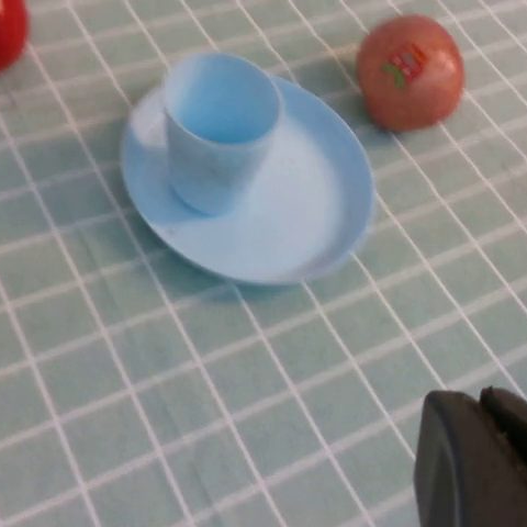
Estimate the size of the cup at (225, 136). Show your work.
Physical size ≈ 10.4 cm
Opposite edges: (219, 53), (231, 207)
Size in pixels = √((231 - 219)² + (207 - 53)²) = 154 px
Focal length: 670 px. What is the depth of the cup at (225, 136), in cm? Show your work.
Distance from the camera = focal length · physical size / size in pixels = 670 · 10.4 / 154 = 45.2 cm
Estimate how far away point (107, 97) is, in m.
0.52
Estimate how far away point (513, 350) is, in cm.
46.9
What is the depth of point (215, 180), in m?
0.44
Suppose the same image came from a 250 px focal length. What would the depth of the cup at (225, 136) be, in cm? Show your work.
Distance from the camera = focal length · physical size / size in pixels = 250 · 10.4 / 154 = 16.9 cm
